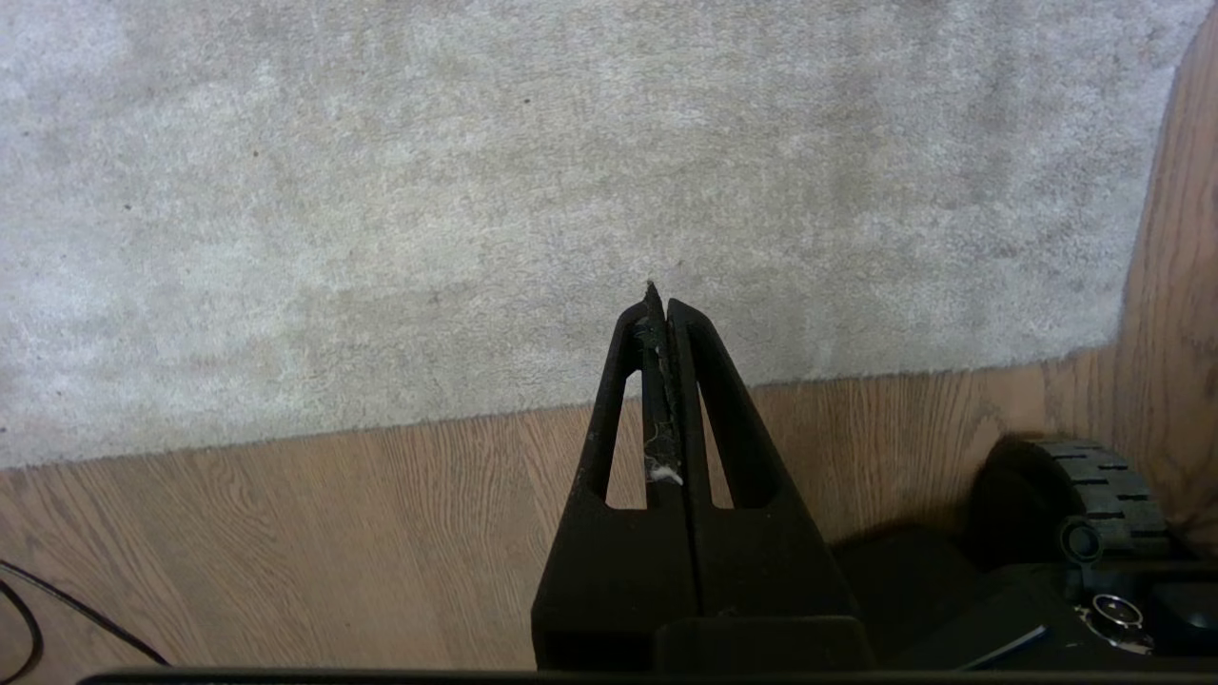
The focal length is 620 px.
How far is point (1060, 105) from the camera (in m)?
0.40
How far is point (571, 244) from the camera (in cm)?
46.1
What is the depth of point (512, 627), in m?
0.64
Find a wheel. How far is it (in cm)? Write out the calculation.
Location: (1047, 479)
Opposite edges: (970, 504), (1150, 494)
Apparent span = √((1150 − 970)² + (504 − 494)²) = 180 px
Real span ≈ 13.8 cm
Depth = focal length × real span / apparent span = 620 × 13.8 / 180 = 47.5 cm
